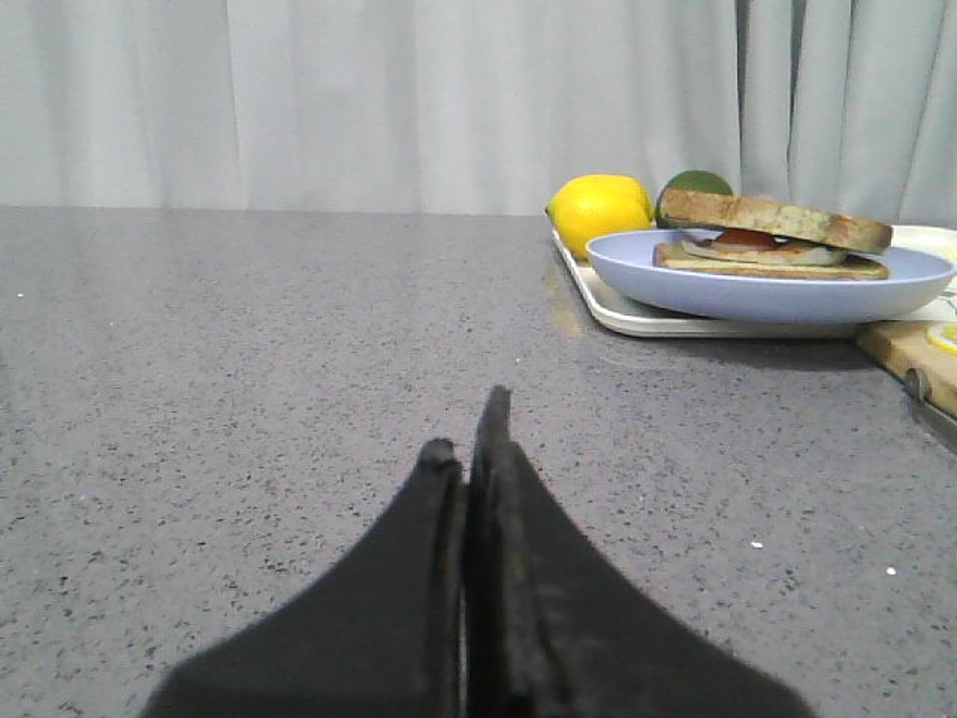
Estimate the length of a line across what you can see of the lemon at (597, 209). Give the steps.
Actual size ~ 8.3 cm
Endpoints: (556, 230), (644, 187)
Apparent size = sqrt((644 - 556)**2 + (230 - 187)**2) = 98 px
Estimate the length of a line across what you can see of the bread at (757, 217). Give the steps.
Actual size ~ 13.7 cm
Endpoints: (661, 204), (889, 235)
Apparent size = sqrt((889 - 661)**2 + (235 - 204)**2) = 230 px
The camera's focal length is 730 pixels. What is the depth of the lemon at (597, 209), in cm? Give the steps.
Depth = focal length * actual size / apparent size = 730 * 8.3 / 98 = 61.8 cm
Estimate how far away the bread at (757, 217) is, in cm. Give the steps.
Depth = focal length * actual size / apparent size = 730 * 13.7 / 230 = 43.5 cm
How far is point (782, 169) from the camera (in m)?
0.780
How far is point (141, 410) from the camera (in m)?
0.351
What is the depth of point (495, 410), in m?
0.133
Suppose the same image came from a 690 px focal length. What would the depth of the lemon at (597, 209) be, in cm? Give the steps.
Depth = focal length * actual size / apparent size = 690 * 8.3 / 98 = 58.4 cm
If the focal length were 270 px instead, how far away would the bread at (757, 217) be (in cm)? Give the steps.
Depth = focal length * actual size / apparent size = 270 * 13.7 / 230 = 16.1 cm
